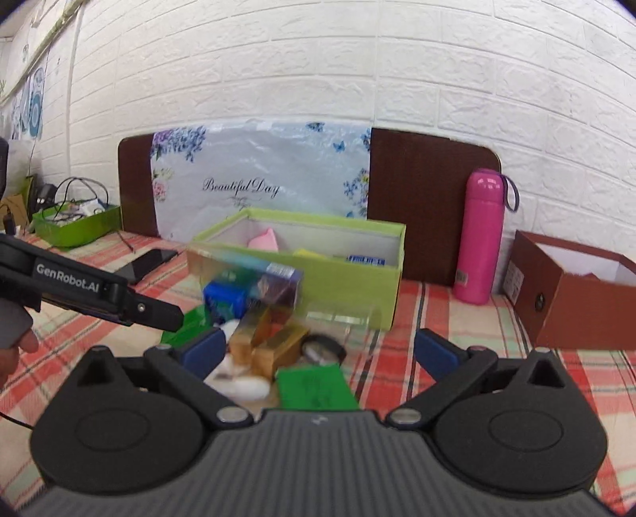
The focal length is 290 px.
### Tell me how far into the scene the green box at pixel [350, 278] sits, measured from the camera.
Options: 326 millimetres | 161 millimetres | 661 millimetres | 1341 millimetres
326 millimetres

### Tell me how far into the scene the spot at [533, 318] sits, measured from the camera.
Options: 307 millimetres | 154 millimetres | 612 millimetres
307 millimetres

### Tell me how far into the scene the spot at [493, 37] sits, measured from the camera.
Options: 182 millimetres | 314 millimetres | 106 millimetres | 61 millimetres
314 millimetres

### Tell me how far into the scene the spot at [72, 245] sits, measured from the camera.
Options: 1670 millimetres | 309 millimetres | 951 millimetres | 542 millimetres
542 millimetres

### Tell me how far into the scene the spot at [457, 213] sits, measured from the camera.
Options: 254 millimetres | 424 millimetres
424 millimetres

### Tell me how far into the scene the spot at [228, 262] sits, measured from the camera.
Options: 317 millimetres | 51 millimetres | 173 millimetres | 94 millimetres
317 millimetres

